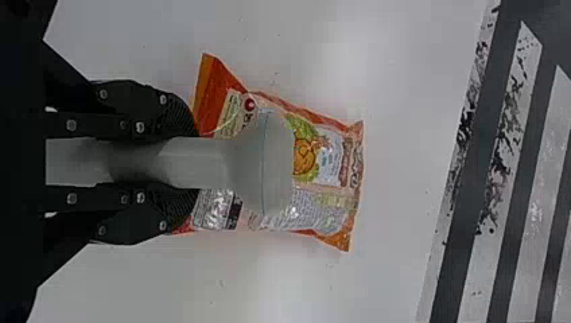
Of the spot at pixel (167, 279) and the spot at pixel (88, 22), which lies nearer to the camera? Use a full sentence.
Of the spot at pixel (88, 22) and the spot at pixel (167, 279), the one nearer the lens is the spot at pixel (88, 22).

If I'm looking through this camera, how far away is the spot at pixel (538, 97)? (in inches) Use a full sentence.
The photo places the spot at pixel (538, 97) at a depth of 94.5 inches.

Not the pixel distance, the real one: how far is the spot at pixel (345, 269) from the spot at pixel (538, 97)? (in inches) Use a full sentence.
A straight line from the spot at pixel (345, 269) to the spot at pixel (538, 97) would be 113.1 inches long.

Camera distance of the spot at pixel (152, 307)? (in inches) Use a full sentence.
Along the camera's viewing axis, the spot at pixel (152, 307) is 11.7 inches out.

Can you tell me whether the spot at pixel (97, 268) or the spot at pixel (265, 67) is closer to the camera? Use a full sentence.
Looking at the spot at pixel (97, 268) and the spot at pixel (265, 67), what sits nearer the lens is the spot at pixel (97, 268).

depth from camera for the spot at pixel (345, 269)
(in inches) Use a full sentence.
From where the picture was taken, the spot at pixel (345, 269) is about 16.8 inches away.

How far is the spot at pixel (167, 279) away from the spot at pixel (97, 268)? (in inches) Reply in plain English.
Straight-line distance, the spot at pixel (167, 279) to the spot at pixel (97, 268): 2.6 inches.

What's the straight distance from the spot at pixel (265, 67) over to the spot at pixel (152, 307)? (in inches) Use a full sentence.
The distance of the spot at pixel (265, 67) from the spot at pixel (152, 307) is about 11.4 inches.

